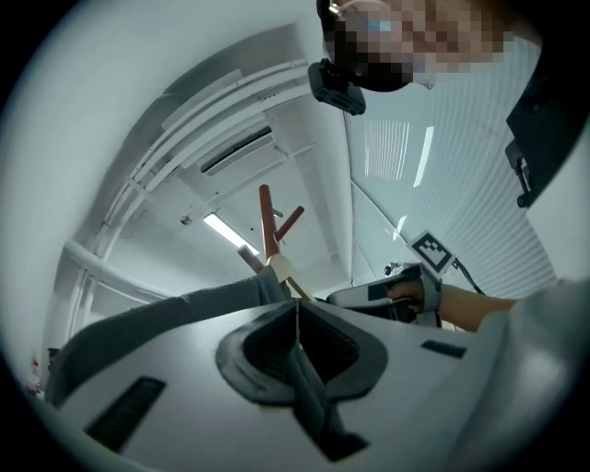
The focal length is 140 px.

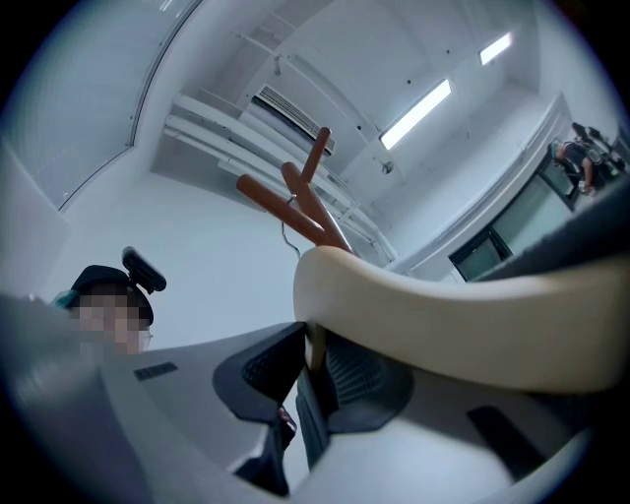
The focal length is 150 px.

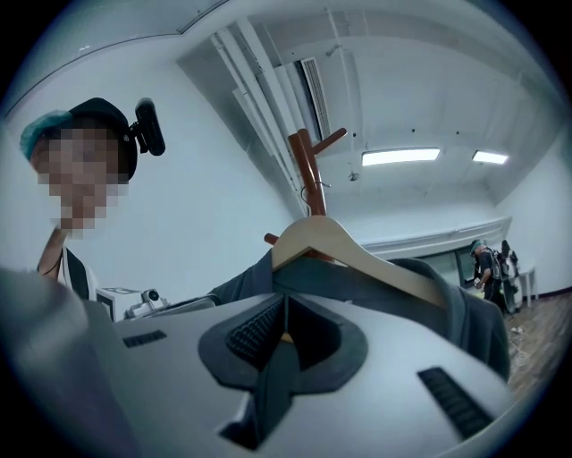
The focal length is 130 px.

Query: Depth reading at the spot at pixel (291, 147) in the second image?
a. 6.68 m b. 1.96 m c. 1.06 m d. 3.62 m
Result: c
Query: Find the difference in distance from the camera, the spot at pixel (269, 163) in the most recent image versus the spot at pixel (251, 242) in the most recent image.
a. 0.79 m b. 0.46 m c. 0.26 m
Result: b
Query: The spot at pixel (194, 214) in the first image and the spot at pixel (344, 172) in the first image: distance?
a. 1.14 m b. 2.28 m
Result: b
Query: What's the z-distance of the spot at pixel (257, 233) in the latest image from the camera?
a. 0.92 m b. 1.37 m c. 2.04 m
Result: b
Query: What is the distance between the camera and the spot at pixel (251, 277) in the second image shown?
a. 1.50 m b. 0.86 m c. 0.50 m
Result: b
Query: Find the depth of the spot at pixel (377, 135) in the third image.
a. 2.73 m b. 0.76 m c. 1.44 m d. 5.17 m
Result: c
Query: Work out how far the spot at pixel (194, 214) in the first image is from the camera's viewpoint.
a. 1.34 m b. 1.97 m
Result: b
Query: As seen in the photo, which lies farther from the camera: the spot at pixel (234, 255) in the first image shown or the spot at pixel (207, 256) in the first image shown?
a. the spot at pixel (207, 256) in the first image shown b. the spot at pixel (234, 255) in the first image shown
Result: b
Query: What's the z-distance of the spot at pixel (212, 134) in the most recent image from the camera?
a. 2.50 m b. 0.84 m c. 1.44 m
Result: b
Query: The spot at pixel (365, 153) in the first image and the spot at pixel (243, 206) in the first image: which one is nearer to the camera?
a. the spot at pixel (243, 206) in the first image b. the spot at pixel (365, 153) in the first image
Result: b
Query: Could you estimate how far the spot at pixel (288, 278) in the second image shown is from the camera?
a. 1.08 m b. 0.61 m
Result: a
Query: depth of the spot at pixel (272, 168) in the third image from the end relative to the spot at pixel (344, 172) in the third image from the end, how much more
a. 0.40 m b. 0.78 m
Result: a
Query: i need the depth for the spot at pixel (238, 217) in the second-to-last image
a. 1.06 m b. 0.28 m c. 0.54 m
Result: a
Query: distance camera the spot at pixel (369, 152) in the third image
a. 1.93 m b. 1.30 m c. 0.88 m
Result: b
